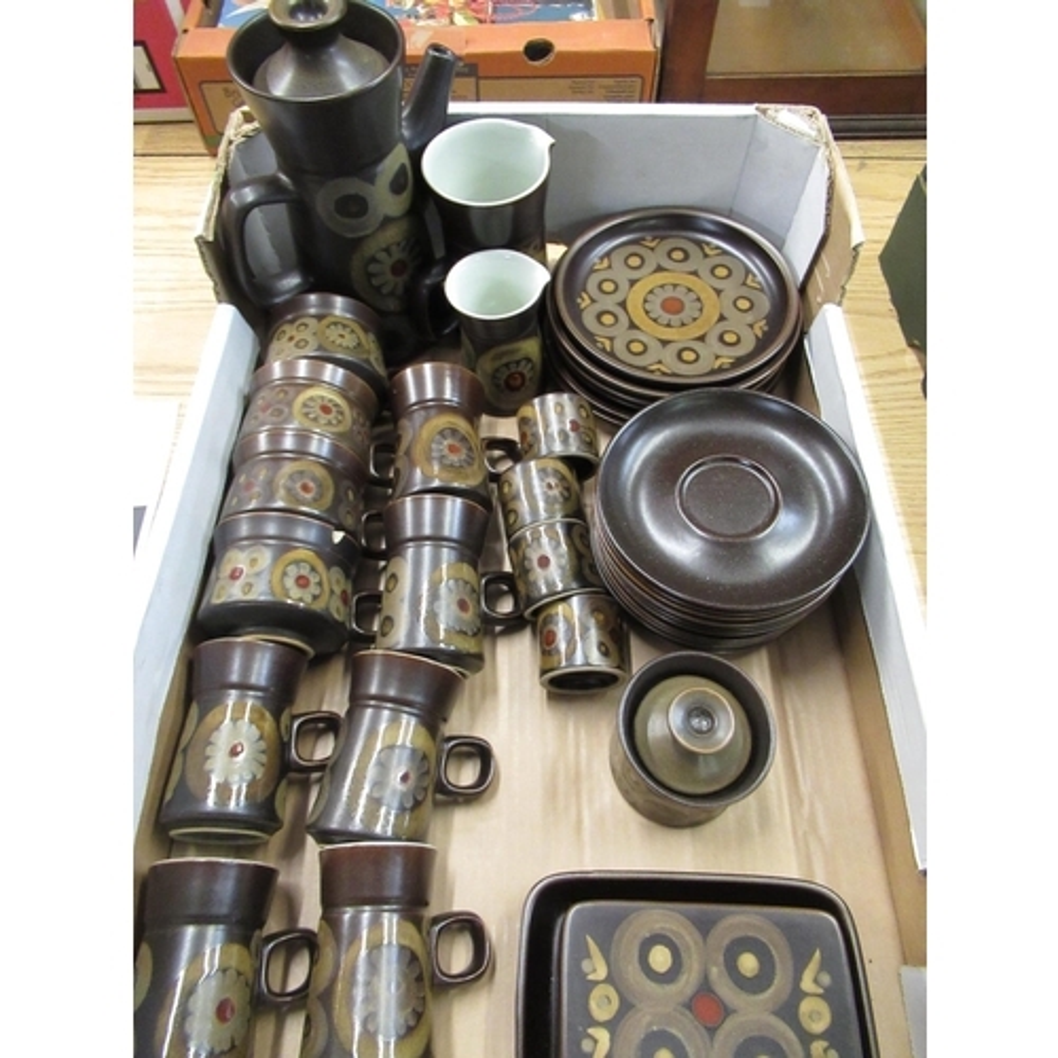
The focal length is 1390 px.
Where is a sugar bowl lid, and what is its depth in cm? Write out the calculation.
Position in the image: (692, 735)
Opposite edges: (654, 686), (731, 783)
Size in pixels = sqrt((731 - 654)^2 + (783 - 686)^2) = 124 px
Physical size ≈ 6.7 cm
Depth = focal length * physical size / size in pixels = 1390 * 6.7 / 124 = 75.1 cm
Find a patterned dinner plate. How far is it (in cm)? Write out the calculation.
Position in the image: (676, 297)
Opposite edges: (553, 284), (798, 312)
Size in pixels = sqrt((798 - 553)^2 + (312 - 284)^2) = 247 px
Physical size ≈ 16.7 cm
Depth = focal length * physical size / size in pixels = 1390 * 16.7 / 247 = 94.0 cm
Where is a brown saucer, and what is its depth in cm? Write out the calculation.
Position in the image: (731, 504)
Opposite edges: (597, 485), (868, 523)
Size in pixels = sqrt((868 - 597)^2 + (523 - 485)^2) = 274 px
Physical size ≈ 16.4 cm
Depth = focal length * physical size / size in pixels = 1390 * 16.4 / 274 = 83.2 cm
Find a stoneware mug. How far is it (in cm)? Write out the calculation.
Position in the image: (235, 743)
Opposite edges: (212, 841), (261, 640)
Size in pixels = sqrt((261 - 212)^2 + (841 - 640)^2) = 207 px
Physical size ≈ 11.2 cm
Depth = focal length * physical size / size in pixels = 1390 * 11.2 / 207 = 75.2 cm
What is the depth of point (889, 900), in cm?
78.0
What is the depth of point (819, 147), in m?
0.907
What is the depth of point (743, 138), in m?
0.938
